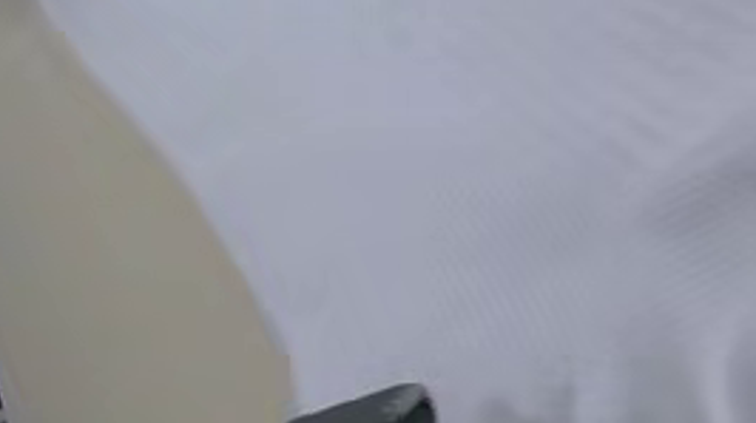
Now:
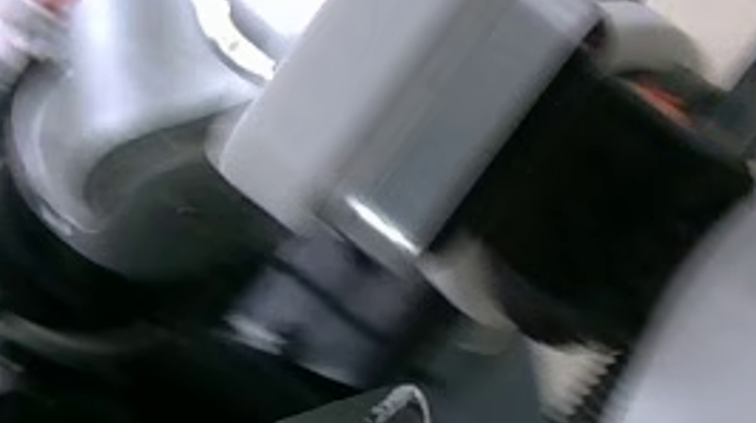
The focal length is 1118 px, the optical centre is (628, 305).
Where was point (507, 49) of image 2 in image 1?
out of view
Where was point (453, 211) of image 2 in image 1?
out of view
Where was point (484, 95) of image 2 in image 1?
out of view
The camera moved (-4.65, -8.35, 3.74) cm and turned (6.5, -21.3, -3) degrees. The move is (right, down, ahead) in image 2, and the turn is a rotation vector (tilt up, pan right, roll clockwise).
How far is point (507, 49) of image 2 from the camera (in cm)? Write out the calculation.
In image 1: out of view, so can't triangulate
Depth ≈ 13.3 cm
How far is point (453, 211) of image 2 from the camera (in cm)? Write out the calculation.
In image 1: out of view, so can't triangulate
Depth ≈ 14.1 cm
